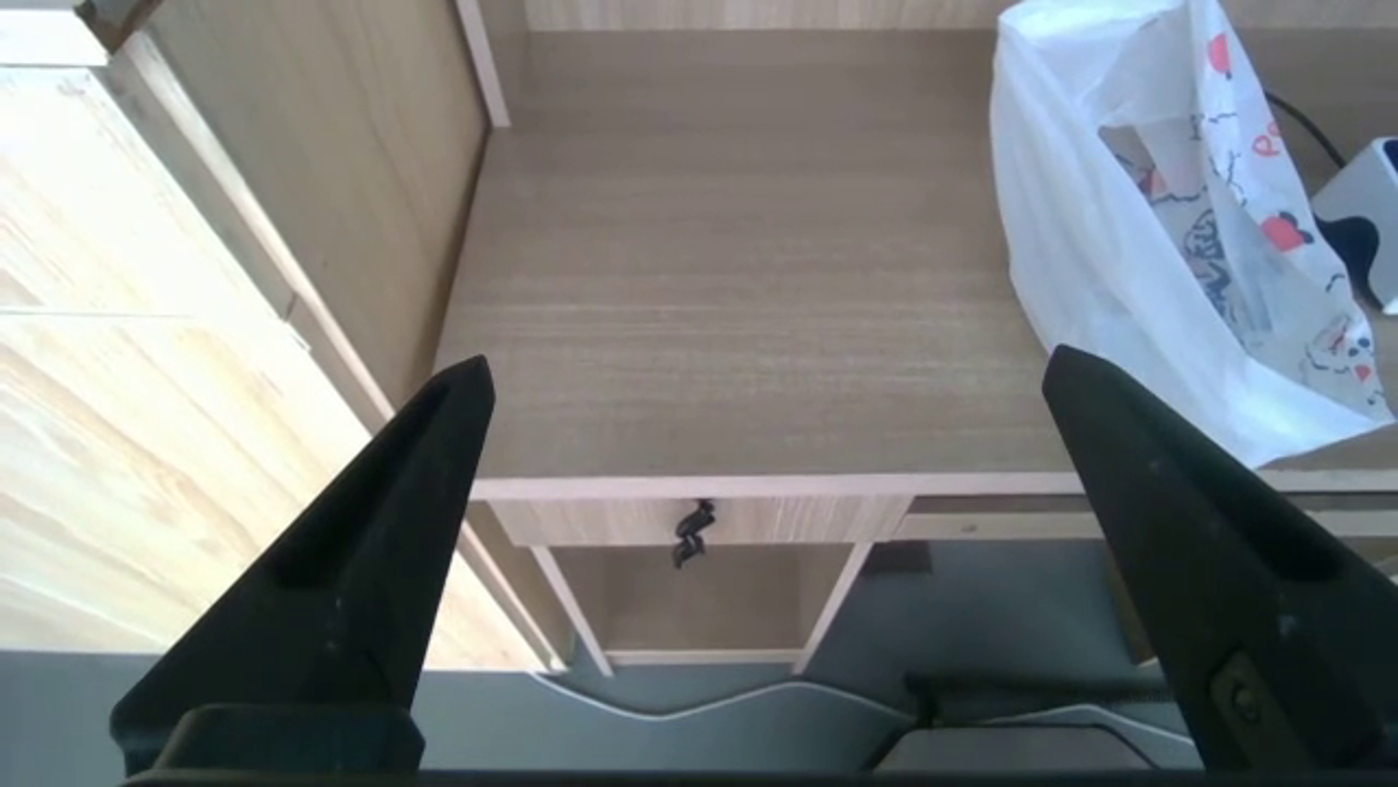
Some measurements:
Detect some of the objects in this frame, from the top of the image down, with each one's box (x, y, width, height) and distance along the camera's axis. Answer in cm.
- white plastic bag: [992, 0, 402, 468]; 38.3 cm
- light wooden board: [144, 0, 343, 404]; 39.1 cm
- light wooden board: [98, 31, 295, 400]; 25.1 cm
- light wooden board: [439, 33, 959, 468]; 51.9 cm
- light wooden board: [0, 68, 542, 601]; 42.7 cm
- light wooden board: [891, 494, 507, 46]; 53.2 cm
- light wooden board: [489, 496, 422, 51]; 52.7 cm
- light wooden board: [459, 503, 115, 168]; 74.4 cm
- light wooden board: [793, 542, 79, 134]; 76.1 cm
- light wooden board: [550, 544, 302, 118]; 99.0 cm
- light wooden board: [531, 547, 83, 129]; 78.1 cm

